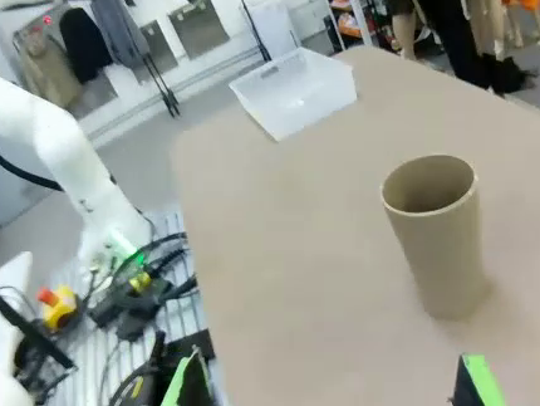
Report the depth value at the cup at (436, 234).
Approx. 36.8cm.

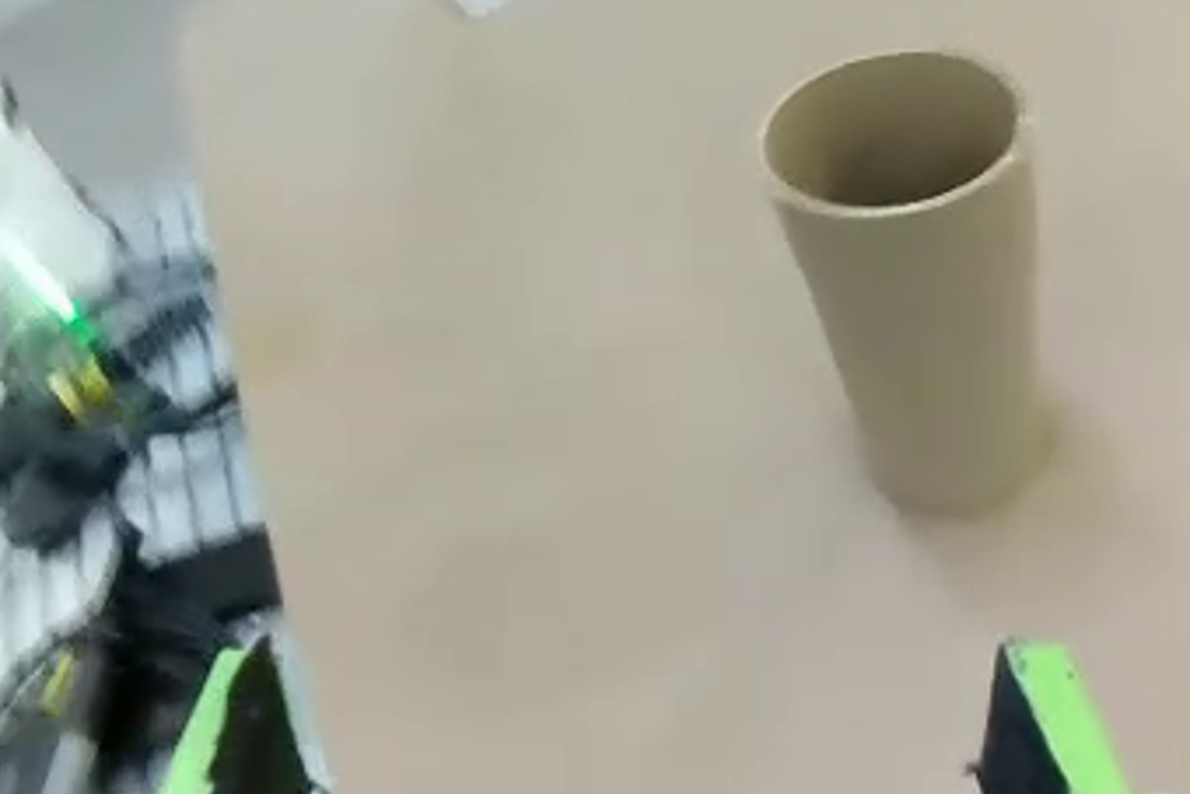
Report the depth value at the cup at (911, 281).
Approx. 37.3cm.

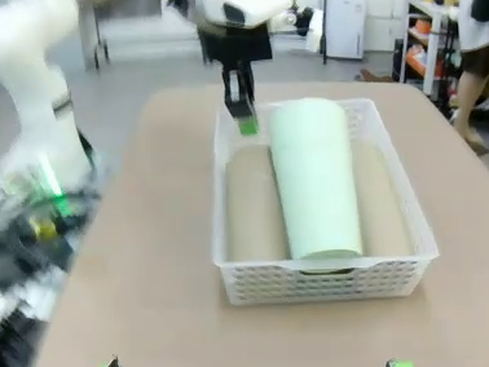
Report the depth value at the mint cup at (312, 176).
Approx. 42.4cm.

